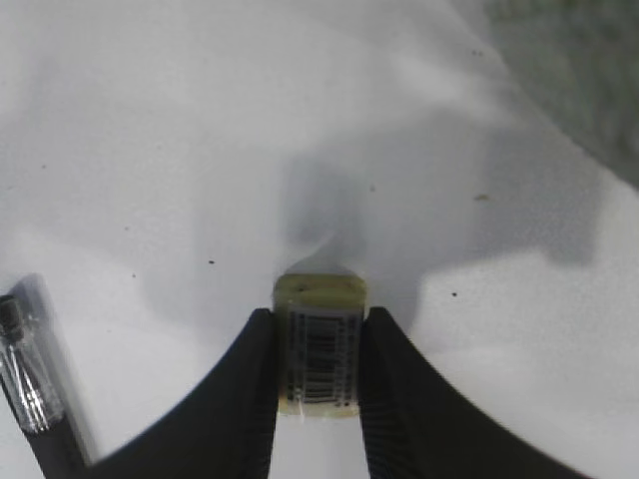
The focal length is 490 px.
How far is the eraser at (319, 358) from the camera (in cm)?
11.5
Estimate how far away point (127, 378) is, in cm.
13.2
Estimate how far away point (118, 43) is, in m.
0.107
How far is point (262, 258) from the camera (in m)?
0.118
